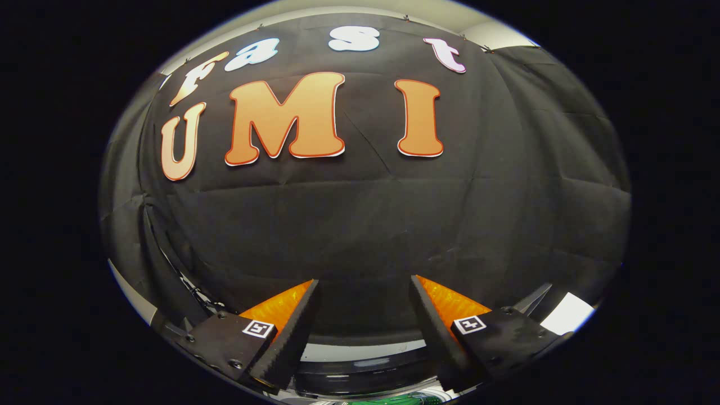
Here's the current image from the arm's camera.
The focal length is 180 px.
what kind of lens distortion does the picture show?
strong fisheye curving with black edges

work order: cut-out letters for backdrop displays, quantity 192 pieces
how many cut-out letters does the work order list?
the work order lists 192 pieces.

Judging from the image, how far is the black cloth wall at pixel (360, 224) from point (503, 136)? I need it in cm. Answer in JSON.
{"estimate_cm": 73.9}

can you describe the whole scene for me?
a fisheye view shows a dark, slightly wrinkled cloth backdrop with big cut-out letters spelling 'fast umi' across the top. two orange and black gripper fingers with small square black and white markers reach in from the bottom. a bit of something green shows at the very bottom edge.

Looking at this photo, what's the depth of the black cloth wall at pixel (360, 224)? I need it in cm. Answer in JSON.
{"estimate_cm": 59.1}

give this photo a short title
gripper facing letters on black cloth

